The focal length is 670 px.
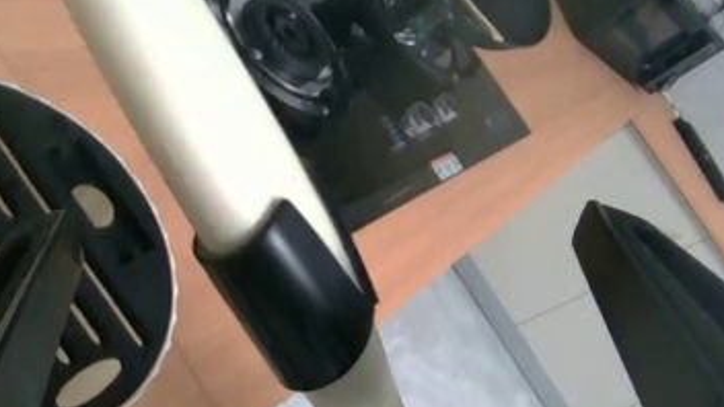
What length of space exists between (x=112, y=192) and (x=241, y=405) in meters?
0.29

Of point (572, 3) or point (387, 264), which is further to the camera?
point (572, 3)

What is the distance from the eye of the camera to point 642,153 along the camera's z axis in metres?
1.60

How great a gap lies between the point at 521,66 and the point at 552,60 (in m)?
0.17

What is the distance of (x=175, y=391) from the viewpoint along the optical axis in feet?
1.53

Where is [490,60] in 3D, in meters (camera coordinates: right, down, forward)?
(0.199, -0.225, 1.118)

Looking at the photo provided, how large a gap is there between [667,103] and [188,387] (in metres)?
1.67

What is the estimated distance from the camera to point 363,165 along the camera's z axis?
71.3cm

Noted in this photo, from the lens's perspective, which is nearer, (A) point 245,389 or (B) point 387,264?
(A) point 245,389

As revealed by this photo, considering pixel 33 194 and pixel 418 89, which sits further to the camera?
pixel 418 89

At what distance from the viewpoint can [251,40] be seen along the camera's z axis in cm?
66.2

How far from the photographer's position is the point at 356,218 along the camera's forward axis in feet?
2.17

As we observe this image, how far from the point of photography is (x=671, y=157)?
1.63 m

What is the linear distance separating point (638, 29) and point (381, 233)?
3.844ft

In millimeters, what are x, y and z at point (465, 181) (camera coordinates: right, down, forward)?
(127, -26, 868)

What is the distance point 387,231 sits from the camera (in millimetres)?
689

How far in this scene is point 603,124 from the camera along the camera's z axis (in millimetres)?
1409
